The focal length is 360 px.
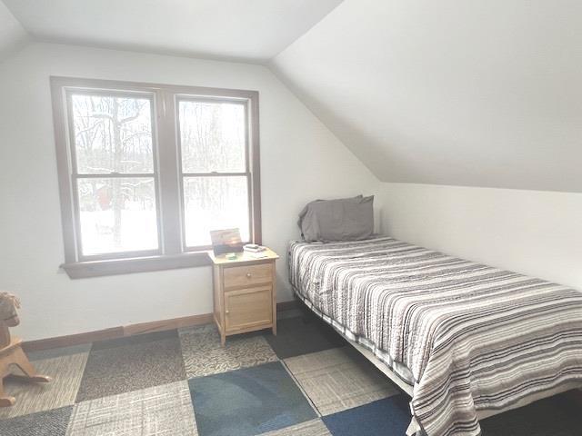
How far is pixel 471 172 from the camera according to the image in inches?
98.4

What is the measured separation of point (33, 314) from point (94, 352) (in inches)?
21.3

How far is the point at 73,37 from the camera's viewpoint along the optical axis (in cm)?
245

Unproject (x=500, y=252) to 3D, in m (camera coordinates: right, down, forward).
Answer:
(1.44, 0.23, 2.46)

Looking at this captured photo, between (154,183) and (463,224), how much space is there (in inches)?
97.9

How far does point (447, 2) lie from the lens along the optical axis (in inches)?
59.1

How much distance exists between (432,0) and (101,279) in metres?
2.85

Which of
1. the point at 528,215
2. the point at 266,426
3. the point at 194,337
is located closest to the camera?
the point at 266,426

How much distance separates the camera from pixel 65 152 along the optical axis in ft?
8.68

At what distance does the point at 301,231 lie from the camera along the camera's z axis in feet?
11.0

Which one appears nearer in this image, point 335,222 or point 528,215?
point 528,215

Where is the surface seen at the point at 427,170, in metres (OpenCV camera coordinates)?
(1.10, -0.38, 2.87)

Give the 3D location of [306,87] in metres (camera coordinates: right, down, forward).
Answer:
(0.12, -1.09, 2.97)

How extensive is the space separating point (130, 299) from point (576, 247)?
3.10 meters

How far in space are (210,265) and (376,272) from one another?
1510 millimetres

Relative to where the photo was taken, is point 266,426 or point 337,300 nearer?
point 266,426

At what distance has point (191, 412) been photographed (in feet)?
6.59

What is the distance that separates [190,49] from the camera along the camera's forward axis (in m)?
2.69

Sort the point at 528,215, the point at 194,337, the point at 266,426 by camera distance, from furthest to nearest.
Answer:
1. the point at 194,337
2. the point at 528,215
3. the point at 266,426

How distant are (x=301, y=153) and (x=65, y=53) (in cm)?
197

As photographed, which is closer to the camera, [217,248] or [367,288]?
[367,288]

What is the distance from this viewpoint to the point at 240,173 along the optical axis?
126 inches

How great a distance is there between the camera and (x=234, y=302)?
276cm
